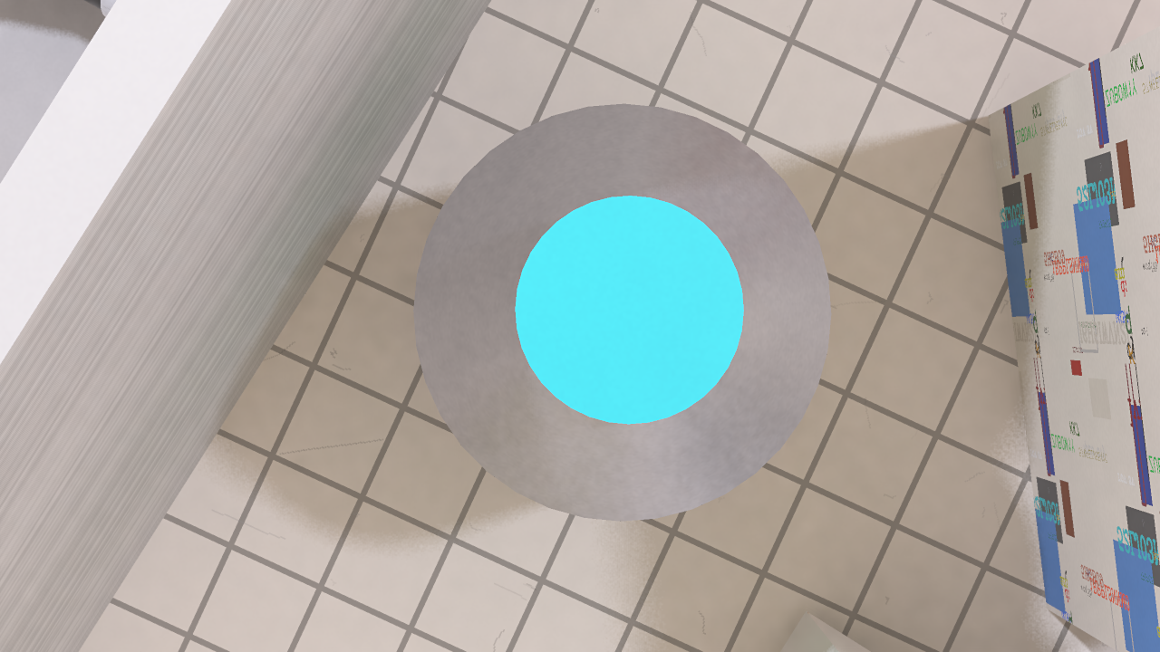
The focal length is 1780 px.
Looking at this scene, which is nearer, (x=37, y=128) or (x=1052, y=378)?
(x=37, y=128)

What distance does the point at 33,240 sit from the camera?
0.193 metres

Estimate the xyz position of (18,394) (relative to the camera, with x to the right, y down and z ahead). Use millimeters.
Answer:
(-65, 8, 207)

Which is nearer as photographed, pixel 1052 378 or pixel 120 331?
pixel 120 331

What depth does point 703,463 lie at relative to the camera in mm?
264

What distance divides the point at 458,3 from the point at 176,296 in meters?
0.099

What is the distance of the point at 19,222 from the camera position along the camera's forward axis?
19.3 cm

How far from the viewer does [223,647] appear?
36.3 cm

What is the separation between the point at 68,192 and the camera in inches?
7.61

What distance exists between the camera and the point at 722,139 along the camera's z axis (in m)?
0.271

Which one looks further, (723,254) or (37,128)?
(723,254)

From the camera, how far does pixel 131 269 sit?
0.728ft

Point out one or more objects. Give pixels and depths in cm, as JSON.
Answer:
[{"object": "bottle", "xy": [622, 312], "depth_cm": 23.4}]

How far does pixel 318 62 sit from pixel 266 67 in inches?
1.01

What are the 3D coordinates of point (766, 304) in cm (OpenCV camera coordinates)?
(2.7, -0.3, 25.8)

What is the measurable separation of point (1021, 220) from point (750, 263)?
0.109m

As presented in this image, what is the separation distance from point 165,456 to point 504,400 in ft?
0.299

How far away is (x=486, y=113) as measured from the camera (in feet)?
1.192
